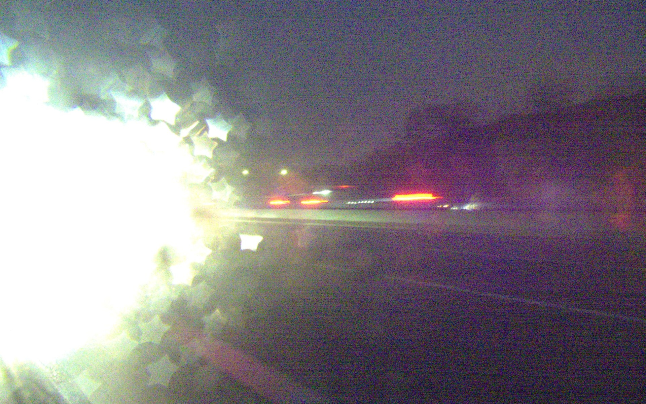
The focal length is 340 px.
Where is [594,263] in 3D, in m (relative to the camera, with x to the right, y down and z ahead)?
(5.83, 1.28, 7.09)

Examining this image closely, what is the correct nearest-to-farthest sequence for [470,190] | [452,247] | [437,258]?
[437,258], [452,247], [470,190]

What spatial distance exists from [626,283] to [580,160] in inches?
1501

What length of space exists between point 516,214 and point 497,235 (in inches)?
40.8

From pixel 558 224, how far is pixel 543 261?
552cm

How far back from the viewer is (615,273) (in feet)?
20.4

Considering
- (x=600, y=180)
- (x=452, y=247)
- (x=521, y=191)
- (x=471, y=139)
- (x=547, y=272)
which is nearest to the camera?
(x=547, y=272)

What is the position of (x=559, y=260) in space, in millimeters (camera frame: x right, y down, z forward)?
(5442, 1312, 7576)

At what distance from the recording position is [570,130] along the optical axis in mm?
40885

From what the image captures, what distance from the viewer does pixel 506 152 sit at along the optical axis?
139 ft

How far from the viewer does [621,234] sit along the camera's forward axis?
1063cm

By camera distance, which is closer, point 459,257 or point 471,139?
point 459,257

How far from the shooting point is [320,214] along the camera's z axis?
66.0 ft

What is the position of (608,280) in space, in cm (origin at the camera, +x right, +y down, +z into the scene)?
(488, 130, 564)

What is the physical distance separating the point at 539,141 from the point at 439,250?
144 feet

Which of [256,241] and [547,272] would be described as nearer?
[547,272]

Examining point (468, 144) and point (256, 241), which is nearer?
point (256, 241)

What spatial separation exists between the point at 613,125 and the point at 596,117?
377 centimetres

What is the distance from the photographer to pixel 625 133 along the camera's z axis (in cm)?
3684

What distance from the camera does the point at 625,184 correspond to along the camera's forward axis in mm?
31209

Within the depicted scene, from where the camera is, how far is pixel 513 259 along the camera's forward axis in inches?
313

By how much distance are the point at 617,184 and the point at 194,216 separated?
4005cm

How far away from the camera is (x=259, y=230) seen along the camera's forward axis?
57.8 feet
